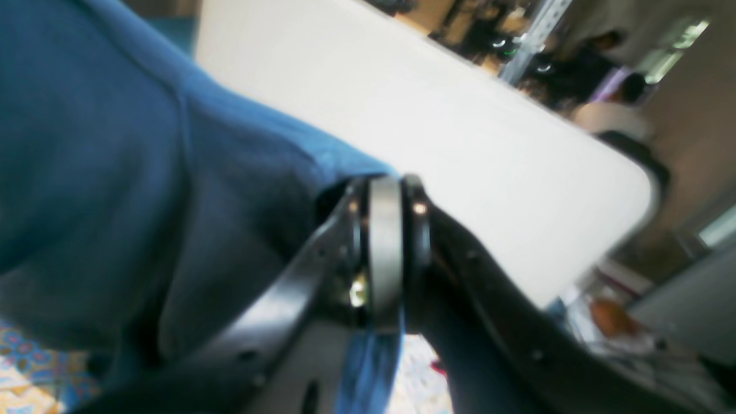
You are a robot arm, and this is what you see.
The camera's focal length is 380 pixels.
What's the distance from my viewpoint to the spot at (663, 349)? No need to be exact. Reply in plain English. Seen from the camera, the spot at (663, 349) lies at a depth of 1.01 m.
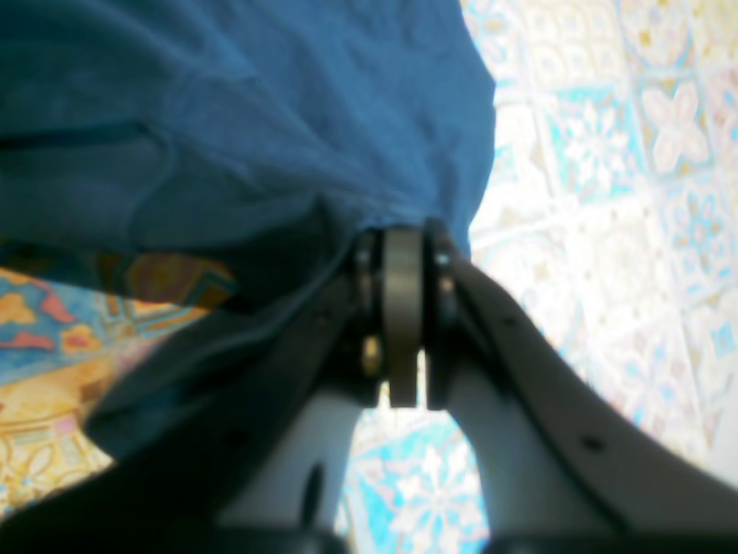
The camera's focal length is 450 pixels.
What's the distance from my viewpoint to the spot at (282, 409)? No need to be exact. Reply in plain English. Seen from the camera, the spot at (282, 409) lies at a depth of 0.06 m.
